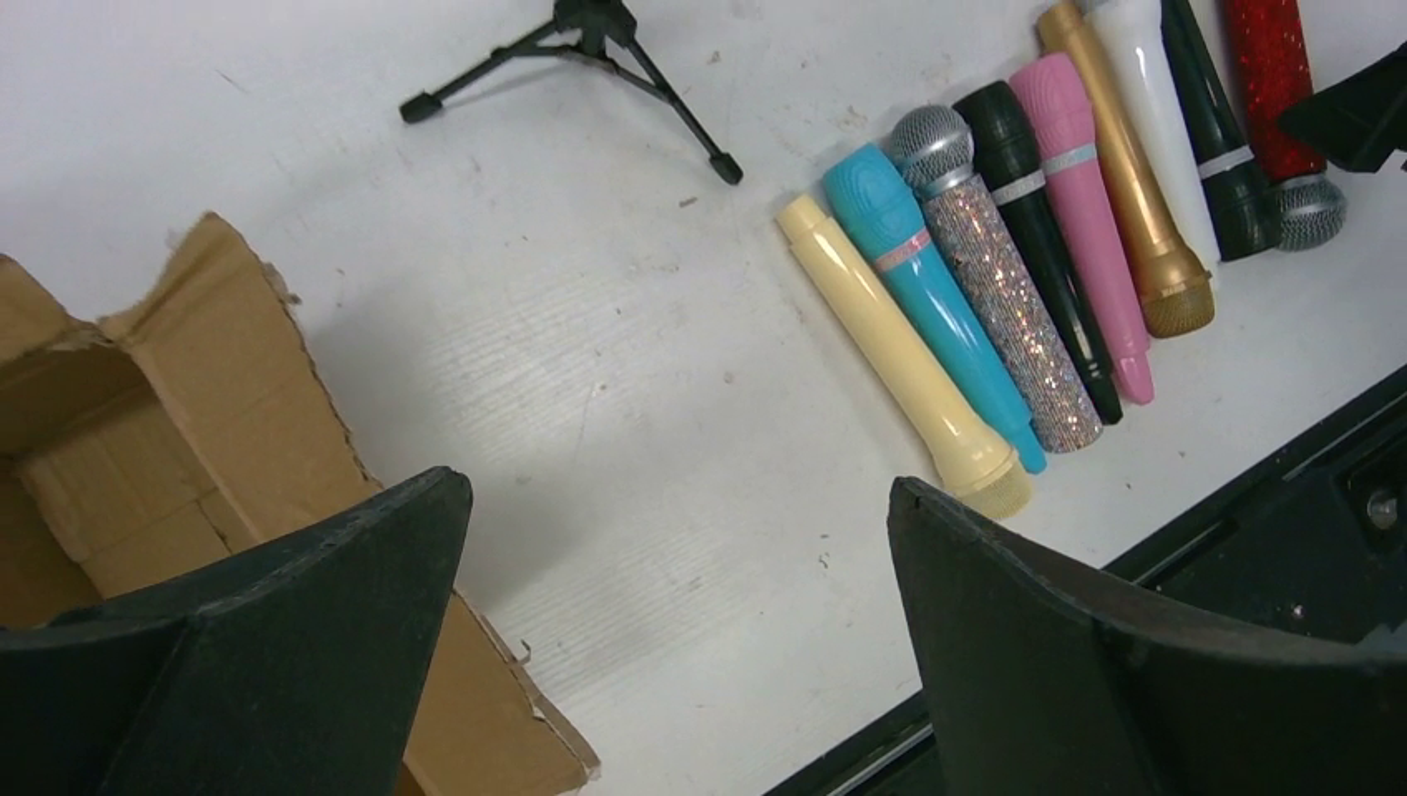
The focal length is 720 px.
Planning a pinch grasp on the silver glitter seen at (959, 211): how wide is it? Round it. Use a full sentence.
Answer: The silver glitter seen at (959, 211) has a width of 0.04 m.
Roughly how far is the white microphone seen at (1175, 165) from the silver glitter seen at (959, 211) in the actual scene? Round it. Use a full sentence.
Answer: The distance of the white microphone seen at (1175, 165) from the silver glitter seen at (959, 211) is about 0.17 m.
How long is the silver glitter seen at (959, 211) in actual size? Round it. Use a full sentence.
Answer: The object referred to as the silver glitter seen at (959, 211) is roughly 0.18 m long.
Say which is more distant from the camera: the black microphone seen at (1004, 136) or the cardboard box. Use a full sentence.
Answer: Comparing the black microphone seen at (1004, 136) with the cardboard box, the object at greater depth is the black microphone.
